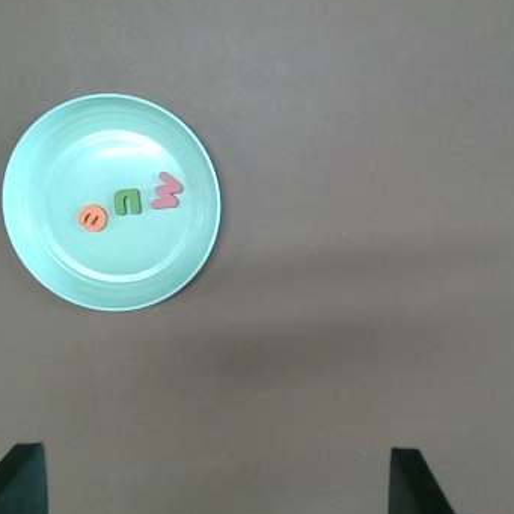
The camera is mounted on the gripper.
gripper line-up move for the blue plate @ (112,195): left: 5 inches, then up: 2 inches
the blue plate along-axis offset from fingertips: 16 inches
